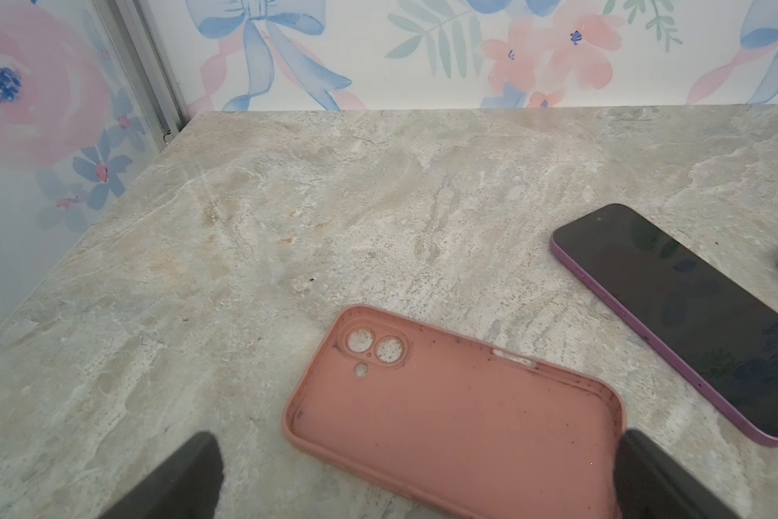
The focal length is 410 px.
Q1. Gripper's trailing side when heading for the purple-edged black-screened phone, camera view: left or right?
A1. Left

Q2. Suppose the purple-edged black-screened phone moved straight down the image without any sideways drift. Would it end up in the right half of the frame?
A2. Yes

